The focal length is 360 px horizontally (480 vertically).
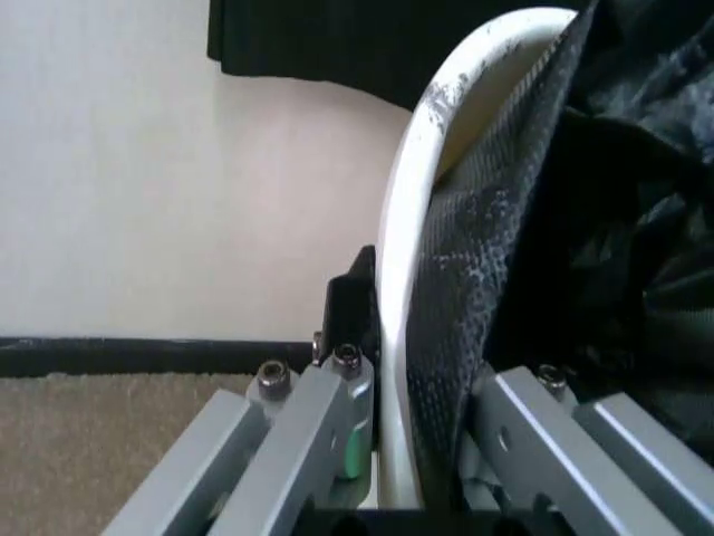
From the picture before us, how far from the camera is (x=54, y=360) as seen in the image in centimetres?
42.5

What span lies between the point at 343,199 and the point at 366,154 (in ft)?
0.155

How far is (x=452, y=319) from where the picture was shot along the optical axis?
0.090m

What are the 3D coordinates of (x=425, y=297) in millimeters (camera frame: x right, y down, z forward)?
(19, 5, 98)

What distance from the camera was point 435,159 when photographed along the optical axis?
0.357 feet

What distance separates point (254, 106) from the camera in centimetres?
31.5

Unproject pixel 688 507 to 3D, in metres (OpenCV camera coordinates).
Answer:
(0.056, 0.030, 0.060)

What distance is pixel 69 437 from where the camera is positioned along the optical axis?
411 mm

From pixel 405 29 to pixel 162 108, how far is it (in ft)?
0.666

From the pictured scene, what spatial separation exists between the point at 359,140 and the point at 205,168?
0.485ft

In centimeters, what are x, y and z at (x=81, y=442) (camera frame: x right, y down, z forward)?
(-31.4, 14.8, 41.3)

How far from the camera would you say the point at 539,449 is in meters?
0.067

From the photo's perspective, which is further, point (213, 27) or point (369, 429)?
point (213, 27)

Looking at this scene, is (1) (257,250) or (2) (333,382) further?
(1) (257,250)

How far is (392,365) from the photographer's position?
0.097m

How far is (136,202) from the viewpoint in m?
0.341

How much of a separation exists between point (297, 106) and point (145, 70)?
0.121 m

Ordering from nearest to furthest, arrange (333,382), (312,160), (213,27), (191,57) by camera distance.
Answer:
(333,382) → (213,27) → (191,57) → (312,160)

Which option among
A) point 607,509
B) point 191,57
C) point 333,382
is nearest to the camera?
point 607,509

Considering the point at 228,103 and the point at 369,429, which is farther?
the point at 228,103

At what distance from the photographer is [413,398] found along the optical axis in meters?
0.094

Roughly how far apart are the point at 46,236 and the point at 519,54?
0.413 m

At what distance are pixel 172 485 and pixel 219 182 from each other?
31.9 centimetres
